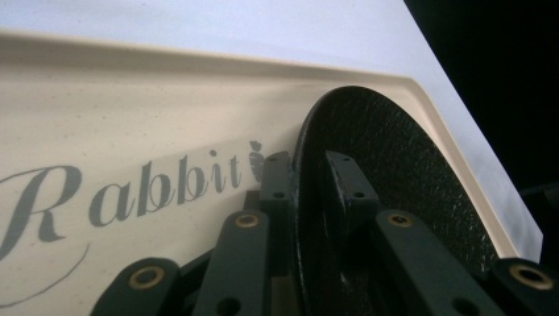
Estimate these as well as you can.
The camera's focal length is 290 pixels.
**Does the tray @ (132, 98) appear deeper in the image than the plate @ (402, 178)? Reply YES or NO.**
NO

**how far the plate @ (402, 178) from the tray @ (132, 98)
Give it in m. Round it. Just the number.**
0.16

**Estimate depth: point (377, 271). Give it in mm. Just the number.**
70

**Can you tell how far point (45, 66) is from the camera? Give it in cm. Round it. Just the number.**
9

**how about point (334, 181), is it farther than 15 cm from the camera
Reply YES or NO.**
NO

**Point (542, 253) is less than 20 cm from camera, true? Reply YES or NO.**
NO

